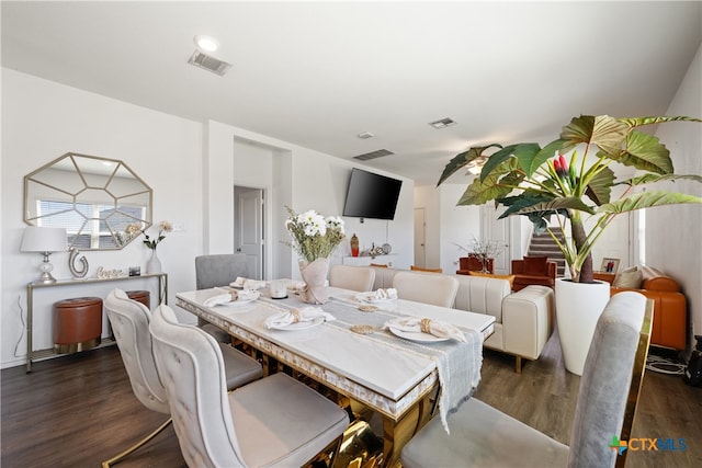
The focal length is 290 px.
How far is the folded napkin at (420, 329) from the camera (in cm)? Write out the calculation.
Opposite edges: (384, 328), (463, 333)
Actual size ≈ 33.3 cm
Apparent size = √((463 - 384)² + (333 - 328)²) = 79 px
Distance from the camera = focal length × actual size / apparent size = 290 × 33.3 / 79 = 122.2 cm
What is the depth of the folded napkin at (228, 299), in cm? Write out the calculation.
Opposite edges: (205, 300), (260, 295)
Actual size ≈ 34.2 cm
Apparent size = √((260 - 205)² + (300 - 295)²) = 55 px
Distance from the camera = focal length × actual size / apparent size = 290 × 34.2 / 55 = 180.3 cm
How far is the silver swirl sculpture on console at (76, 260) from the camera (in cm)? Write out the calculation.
Opposite edges: (76, 247), (76, 278)
Actual size ≈ 30.5 cm
Apparent size = 278 - 247 = 31 px
Distance from the camera = focal length × actual size / apparent size = 290 × 30.5 / 31 = 285.3 cm
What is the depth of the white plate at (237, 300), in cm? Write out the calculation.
Opposite edges: (210, 299), (258, 297)
Actual size ≈ 29.6 cm
Apparent size = √((258 - 210)² + (299 - 297)²) = 48 px
Distance from the camera = focal length × actual size / apparent size = 290 × 29.6 / 48 = 178.8 cm
